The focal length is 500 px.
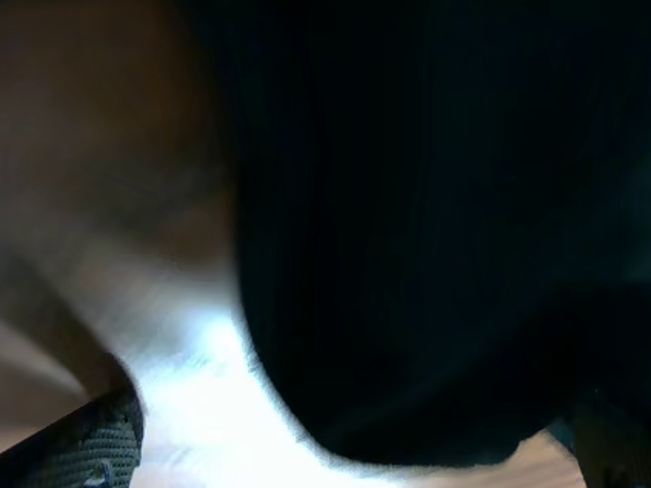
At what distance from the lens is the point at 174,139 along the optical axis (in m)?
0.080

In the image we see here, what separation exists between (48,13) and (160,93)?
0.056 ft

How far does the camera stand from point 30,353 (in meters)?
0.090

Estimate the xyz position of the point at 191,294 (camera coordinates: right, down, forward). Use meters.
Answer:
(-0.024, 0.009, 0.092)

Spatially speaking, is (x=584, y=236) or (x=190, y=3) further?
(x=584, y=236)

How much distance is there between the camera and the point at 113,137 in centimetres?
7.8

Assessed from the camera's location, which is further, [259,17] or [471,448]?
[471,448]

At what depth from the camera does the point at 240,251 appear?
9.0cm

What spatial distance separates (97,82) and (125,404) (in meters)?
0.055

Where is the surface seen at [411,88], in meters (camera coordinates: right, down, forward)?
(0.015, -0.026, 0.084)

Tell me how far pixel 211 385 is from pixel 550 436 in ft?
0.292

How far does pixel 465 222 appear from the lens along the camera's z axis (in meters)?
0.098

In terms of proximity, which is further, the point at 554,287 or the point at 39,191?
the point at 554,287

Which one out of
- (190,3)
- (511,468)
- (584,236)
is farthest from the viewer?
(511,468)

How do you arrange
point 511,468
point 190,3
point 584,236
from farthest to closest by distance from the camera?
1. point 511,468
2. point 584,236
3. point 190,3

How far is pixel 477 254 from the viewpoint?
0.101 m

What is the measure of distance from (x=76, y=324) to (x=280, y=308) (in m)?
0.036

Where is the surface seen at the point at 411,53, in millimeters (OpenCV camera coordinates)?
(14, -31, 81)

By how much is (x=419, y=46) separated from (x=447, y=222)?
0.034 meters

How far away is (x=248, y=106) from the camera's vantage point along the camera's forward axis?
0.264ft

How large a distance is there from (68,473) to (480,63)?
9.1 cm

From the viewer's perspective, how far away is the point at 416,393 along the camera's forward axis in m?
0.112

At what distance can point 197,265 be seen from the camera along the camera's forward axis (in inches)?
3.53
